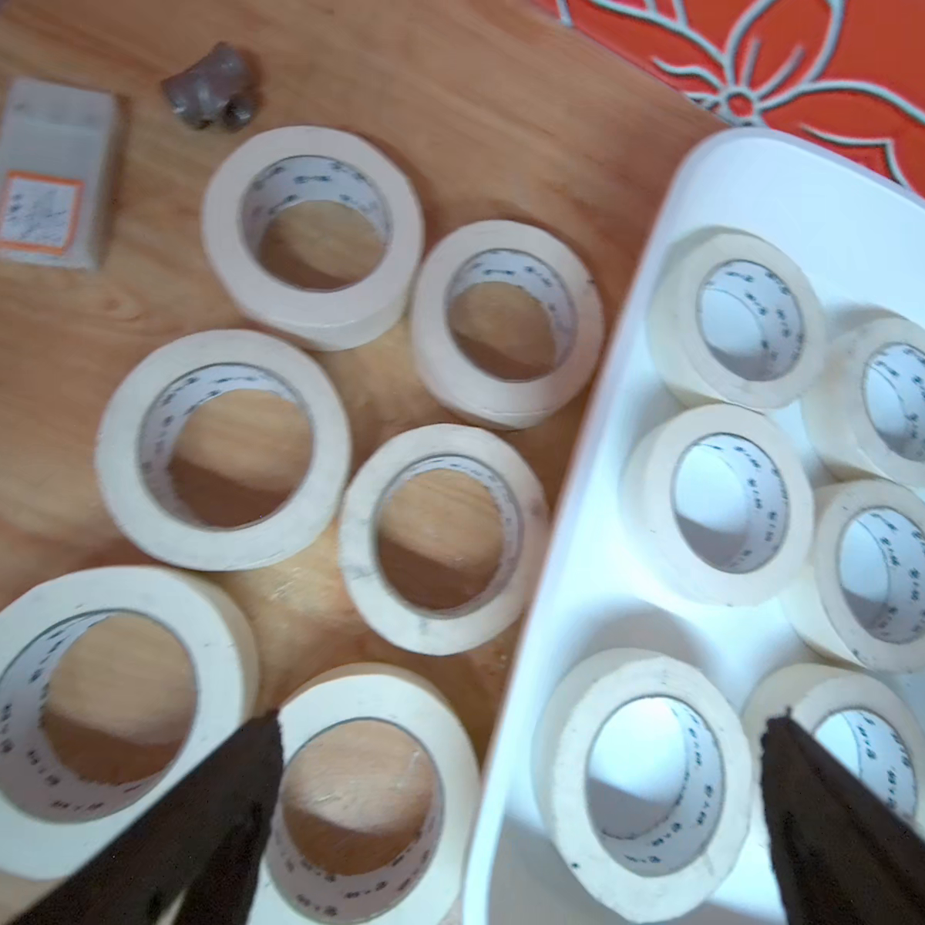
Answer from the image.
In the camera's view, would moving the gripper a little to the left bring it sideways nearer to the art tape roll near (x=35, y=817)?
yes
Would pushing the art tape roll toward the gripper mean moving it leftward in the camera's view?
no
